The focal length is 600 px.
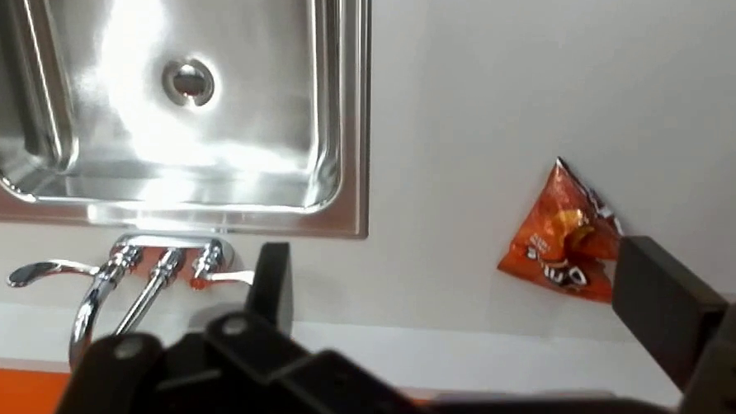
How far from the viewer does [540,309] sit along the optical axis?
2.435ft

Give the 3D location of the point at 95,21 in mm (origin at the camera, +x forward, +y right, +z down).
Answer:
(709, -330, -225)

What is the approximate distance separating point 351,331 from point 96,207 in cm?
34.9

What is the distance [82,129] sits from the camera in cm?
77.5

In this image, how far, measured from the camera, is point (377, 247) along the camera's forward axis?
721 mm

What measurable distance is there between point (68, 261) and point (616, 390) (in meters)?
0.68

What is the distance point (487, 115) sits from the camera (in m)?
0.64

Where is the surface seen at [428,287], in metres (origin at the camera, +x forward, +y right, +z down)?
(0.740, 0.073, 0.098)

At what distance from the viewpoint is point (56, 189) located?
2.408 ft

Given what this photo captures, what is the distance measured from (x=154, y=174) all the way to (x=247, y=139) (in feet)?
0.42

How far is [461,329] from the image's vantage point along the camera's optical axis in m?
0.76

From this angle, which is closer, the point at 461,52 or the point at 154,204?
the point at 461,52

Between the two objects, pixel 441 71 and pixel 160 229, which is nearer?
pixel 441 71

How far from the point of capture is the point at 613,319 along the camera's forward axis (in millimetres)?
742

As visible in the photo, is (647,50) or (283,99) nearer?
(647,50)

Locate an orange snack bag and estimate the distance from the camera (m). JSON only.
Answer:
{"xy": [561, 238], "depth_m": 0.630}

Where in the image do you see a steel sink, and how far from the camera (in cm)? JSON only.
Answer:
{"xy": [356, 111], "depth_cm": 64.3}

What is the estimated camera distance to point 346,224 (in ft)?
2.31

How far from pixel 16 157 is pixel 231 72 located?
286mm
